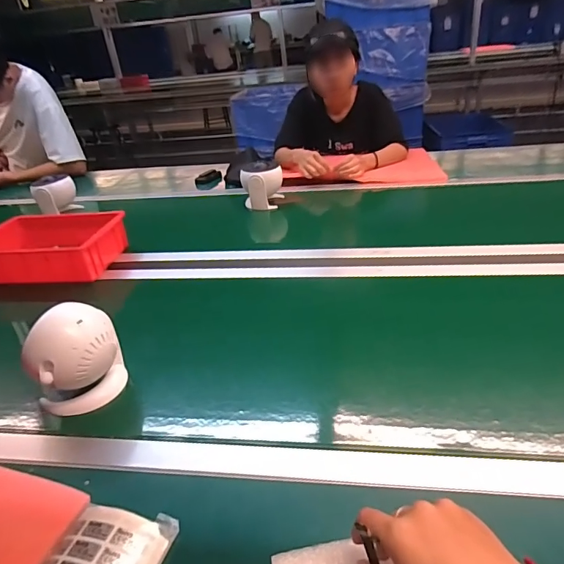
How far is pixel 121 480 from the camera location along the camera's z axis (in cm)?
49.6

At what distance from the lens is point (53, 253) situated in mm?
926

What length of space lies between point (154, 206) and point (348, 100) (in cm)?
73.8

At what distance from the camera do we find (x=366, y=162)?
1.35 metres

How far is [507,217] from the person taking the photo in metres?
1.41

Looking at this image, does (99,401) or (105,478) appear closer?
(105,478)

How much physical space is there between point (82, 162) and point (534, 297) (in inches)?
65.81

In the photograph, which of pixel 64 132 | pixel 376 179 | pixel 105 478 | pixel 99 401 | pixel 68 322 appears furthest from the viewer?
pixel 64 132

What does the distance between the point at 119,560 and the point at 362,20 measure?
240.3 cm

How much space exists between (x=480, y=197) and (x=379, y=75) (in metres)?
1.18

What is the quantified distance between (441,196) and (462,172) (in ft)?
0.69

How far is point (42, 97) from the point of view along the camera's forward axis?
63.91 inches

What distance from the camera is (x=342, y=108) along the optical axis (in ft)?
4.84

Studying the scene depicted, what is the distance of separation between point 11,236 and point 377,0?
194.4cm

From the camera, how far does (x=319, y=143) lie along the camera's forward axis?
1.56m

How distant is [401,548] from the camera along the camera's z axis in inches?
11.14

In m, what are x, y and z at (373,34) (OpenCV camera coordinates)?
(0.460, -1.233, 2.154)

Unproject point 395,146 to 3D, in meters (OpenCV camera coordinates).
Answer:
(0.374, -0.443, 1.410)

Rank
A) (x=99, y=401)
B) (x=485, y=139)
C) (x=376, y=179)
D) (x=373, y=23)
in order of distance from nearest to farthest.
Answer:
(x=99, y=401) < (x=376, y=179) < (x=373, y=23) < (x=485, y=139)

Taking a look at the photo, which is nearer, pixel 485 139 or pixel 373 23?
pixel 373 23

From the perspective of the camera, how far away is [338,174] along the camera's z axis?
51.25 inches

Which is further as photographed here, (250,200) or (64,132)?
(64,132)

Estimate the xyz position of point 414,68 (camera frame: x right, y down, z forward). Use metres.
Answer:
(0.672, -1.083, 2.185)
